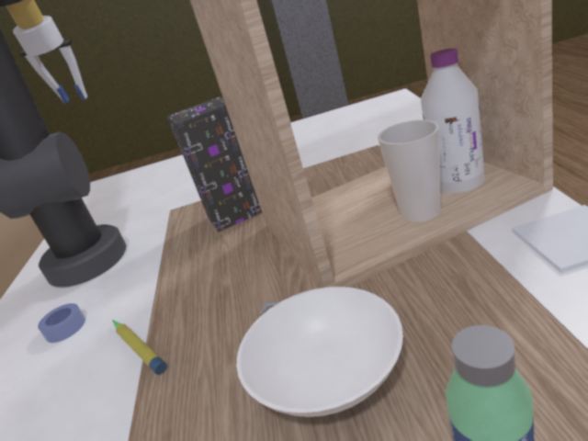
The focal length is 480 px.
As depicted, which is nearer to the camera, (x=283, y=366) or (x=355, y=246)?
(x=283, y=366)

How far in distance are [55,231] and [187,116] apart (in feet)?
0.805

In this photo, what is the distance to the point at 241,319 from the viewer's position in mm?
516

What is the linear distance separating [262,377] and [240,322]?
108mm

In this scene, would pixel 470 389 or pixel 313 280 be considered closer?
pixel 470 389

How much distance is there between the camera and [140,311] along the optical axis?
58.2 cm

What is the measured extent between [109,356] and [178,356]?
89mm

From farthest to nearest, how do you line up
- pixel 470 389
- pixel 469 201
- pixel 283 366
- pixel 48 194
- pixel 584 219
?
pixel 48 194
pixel 469 201
pixel 584 219
pixel 283 366
pixel 470 389

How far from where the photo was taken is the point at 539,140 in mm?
543

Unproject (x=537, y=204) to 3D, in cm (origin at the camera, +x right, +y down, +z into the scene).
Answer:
(28.4, -1.9, 55.6)

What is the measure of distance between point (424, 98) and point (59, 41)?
2.181 ft

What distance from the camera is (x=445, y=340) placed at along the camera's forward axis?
16.36 inches

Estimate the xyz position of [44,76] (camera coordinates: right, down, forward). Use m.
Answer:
(-0.469, -0.270, 0.899)

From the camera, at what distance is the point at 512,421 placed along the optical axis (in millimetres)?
243

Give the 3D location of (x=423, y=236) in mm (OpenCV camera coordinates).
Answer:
(145, 18, 537)

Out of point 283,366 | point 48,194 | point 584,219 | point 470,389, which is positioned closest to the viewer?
point 470,389

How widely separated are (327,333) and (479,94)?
1.211 feet

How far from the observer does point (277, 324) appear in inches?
17.86

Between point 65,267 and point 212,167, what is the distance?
0.248 m

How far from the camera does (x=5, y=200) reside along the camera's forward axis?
626 mm

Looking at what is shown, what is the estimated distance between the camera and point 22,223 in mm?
920

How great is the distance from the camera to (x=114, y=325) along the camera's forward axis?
55.5cm
